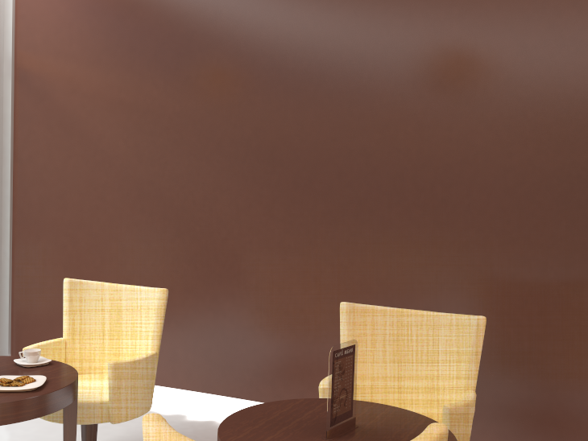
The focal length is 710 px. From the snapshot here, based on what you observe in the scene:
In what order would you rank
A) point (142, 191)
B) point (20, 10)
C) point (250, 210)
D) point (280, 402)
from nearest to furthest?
point (280, 402) < point (250, 210) < point (142, 191) < point (20, 10)

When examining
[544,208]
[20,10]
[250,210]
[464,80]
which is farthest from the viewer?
[20,10]

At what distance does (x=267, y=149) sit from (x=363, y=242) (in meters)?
0.94

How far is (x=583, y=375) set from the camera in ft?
12.5

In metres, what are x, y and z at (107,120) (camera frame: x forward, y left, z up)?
(5.38, 1.40, 0.75)

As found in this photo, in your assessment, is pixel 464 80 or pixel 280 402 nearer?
pixel 280 402

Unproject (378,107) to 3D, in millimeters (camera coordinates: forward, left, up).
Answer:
(4511, -530, 712)

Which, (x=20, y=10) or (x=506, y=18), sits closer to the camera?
(x=506, y=18)

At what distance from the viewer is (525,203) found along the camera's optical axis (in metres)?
4.02

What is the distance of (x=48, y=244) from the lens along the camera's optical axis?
5.60 meters

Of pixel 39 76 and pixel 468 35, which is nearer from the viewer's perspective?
pixel 468 35

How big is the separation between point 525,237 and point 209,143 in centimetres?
226

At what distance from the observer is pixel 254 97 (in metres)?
4.91

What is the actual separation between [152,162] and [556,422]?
127 inches

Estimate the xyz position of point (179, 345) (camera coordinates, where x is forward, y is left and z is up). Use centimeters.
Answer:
(519, 84, -91)

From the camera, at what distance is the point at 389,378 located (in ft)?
11.8

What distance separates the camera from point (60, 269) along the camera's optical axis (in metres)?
5.57

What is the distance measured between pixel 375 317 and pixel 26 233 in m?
3.28

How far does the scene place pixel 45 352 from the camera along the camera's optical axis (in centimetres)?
399

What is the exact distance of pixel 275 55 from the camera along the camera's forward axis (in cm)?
484

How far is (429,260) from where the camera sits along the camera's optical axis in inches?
171

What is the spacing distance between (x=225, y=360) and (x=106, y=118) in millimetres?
2008

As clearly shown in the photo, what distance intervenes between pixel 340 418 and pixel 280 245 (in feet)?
7.62
